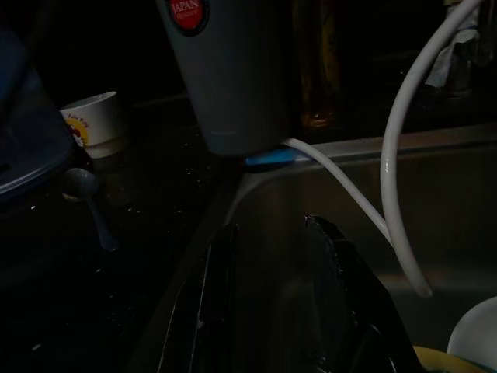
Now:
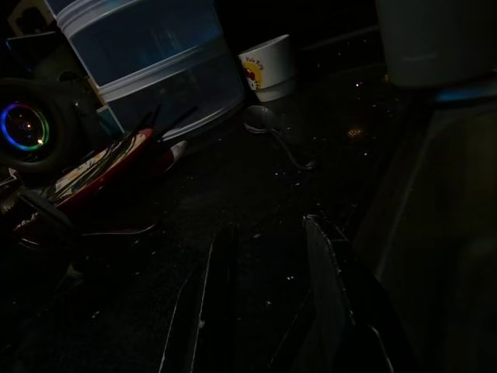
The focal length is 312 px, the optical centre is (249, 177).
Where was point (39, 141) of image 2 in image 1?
out of view
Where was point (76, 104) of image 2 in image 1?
out of view
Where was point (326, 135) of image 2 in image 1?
[140, 207]
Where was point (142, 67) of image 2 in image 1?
out of view
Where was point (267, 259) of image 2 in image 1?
out of view
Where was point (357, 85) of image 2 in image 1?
[182, 146]
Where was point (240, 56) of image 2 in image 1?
[61, 112]
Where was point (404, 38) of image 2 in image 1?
[209, 115]
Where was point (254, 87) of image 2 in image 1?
[81, 144]
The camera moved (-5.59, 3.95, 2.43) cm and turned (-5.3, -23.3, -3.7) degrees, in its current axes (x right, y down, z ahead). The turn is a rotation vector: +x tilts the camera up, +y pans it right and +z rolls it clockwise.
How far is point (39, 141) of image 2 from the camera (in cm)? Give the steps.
Match in image 1: out of view, so can't triangulate
Depth ≈ 51.2 cm
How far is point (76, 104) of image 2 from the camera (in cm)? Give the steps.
Match in image 1: out of view, so can't triangulate
Depth ≈ 53.3 cm
